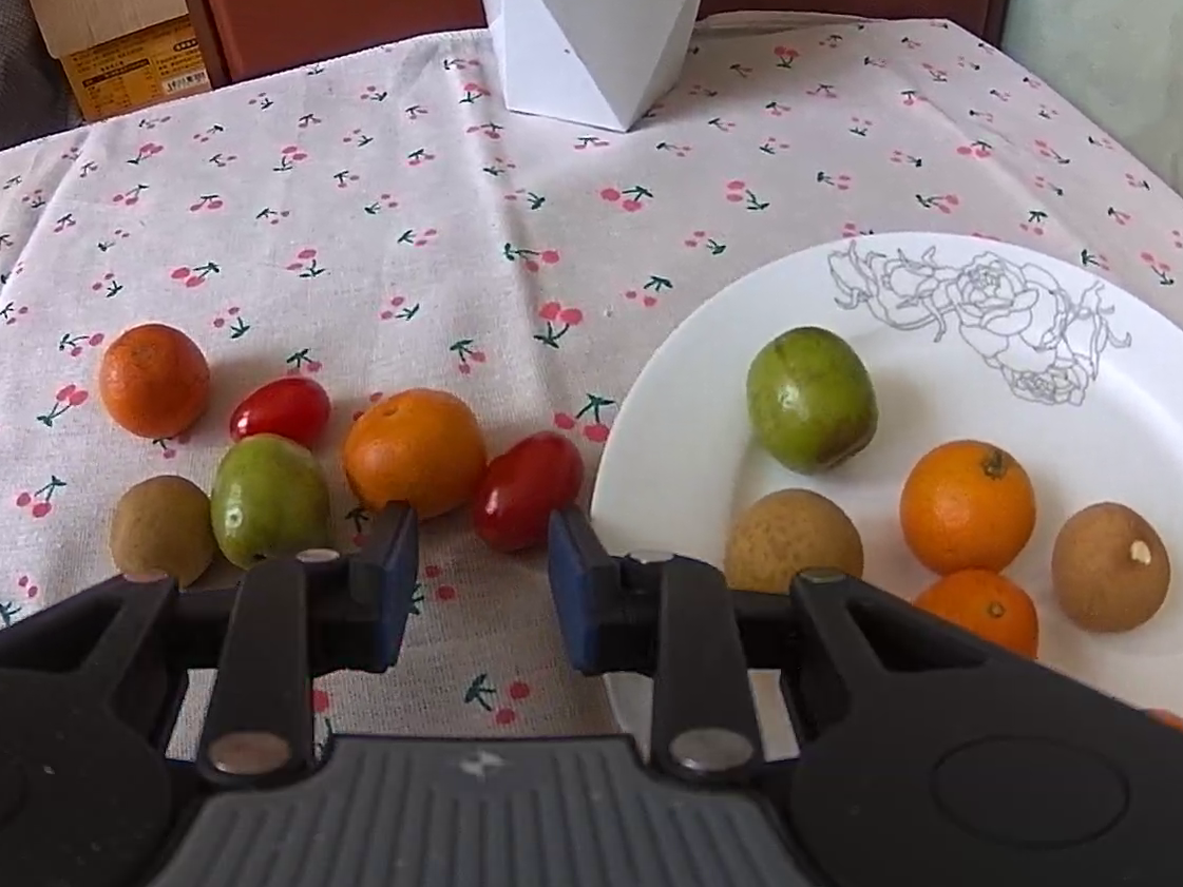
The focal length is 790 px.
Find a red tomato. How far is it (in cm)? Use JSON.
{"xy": [533, 477], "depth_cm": 16.8}
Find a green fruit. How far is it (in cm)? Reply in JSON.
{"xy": [808, 386], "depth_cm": 16.3}
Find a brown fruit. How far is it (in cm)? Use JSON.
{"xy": [1108, 553], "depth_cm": 11.7}
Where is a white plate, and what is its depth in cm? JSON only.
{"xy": [1003, 344], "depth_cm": 19.1}
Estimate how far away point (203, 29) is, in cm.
36.0
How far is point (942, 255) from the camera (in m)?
0.207
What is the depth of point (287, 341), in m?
0.235
